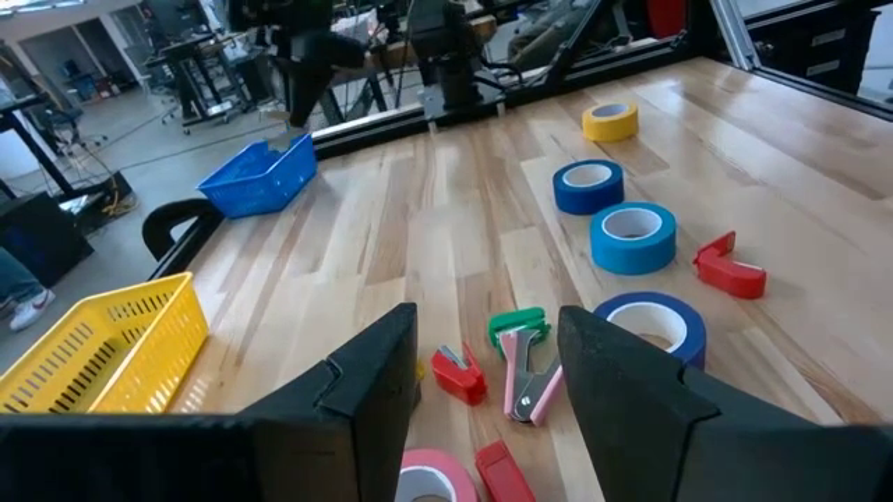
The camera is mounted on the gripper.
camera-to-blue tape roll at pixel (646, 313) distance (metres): 0.267
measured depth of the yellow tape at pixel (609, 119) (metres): 0.507
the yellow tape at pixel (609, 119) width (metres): 0.059
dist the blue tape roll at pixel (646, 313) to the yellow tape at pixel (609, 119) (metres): 0.311
